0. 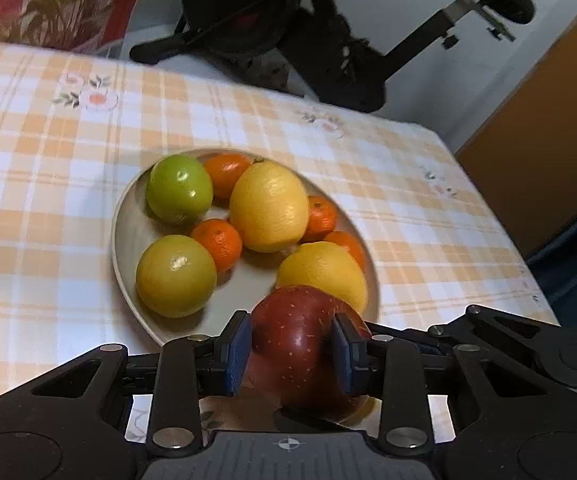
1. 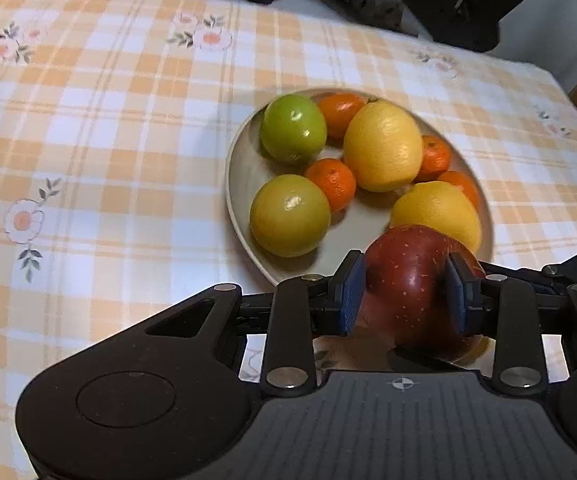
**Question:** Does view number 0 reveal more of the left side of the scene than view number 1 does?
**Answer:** No

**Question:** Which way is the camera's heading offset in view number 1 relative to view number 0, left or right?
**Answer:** Left

